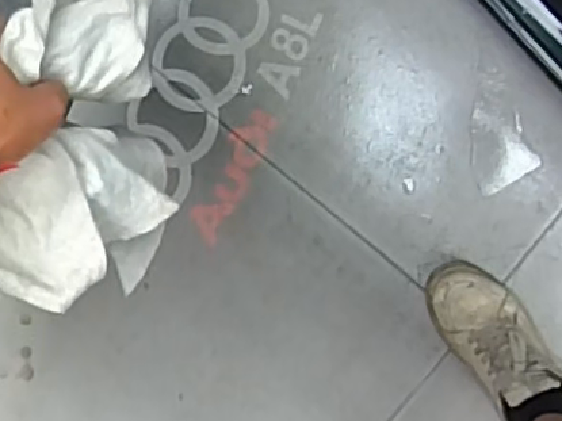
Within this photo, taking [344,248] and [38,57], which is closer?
[38,57]

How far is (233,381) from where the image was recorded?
1.207 meters

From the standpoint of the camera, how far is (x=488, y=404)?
1.106 meters

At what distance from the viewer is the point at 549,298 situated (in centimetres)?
109.0

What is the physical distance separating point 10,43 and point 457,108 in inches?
29.03

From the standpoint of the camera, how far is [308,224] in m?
1.151

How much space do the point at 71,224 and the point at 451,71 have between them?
0.713 metres

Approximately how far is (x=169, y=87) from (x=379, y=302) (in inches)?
17.21

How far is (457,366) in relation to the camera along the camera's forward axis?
3.650 feet

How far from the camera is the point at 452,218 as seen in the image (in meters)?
1.105

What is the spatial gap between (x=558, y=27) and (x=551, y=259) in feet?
1.248

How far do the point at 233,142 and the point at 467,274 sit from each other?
37.9 centimetres

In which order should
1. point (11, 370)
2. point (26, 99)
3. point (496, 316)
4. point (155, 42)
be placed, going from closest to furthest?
point (26, 99) → point (496, 316) → point (155, 42) → point (11, 370)

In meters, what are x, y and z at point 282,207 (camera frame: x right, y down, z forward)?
(0.003, -0.006, 1.154)

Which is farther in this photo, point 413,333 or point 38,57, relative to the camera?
point 413,333

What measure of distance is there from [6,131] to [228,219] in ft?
2.466

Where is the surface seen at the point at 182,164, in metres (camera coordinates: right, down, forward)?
(-0.143, -0.070, 1.165)

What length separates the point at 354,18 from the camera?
1.101 meters

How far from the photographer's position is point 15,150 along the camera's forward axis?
1.413ft

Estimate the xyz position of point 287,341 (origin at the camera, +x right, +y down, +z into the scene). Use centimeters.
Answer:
(1.2, 18.8, 118.6)

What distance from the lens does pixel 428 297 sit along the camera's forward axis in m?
1.091

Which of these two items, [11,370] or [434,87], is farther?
[11,370]

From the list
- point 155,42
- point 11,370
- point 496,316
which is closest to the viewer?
point 496,316
